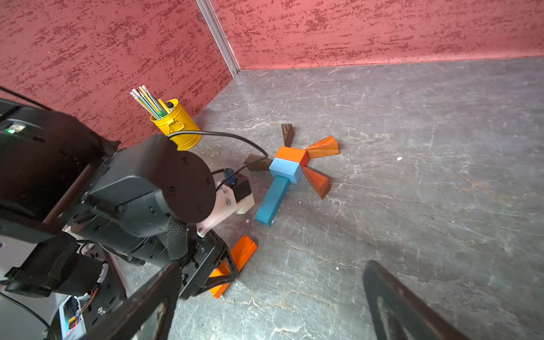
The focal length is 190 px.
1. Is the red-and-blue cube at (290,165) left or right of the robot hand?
Right, as far as I can tell.
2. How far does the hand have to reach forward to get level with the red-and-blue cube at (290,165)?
Still 26.8 centimetres.
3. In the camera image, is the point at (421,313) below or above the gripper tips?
In the camera image, the point at (421,313) is below the gripper tips.
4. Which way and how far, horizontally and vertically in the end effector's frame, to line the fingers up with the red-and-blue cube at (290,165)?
Shift 3.9 centimetres right and 7.5 centimetres down.
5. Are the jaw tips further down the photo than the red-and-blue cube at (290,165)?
Yes.
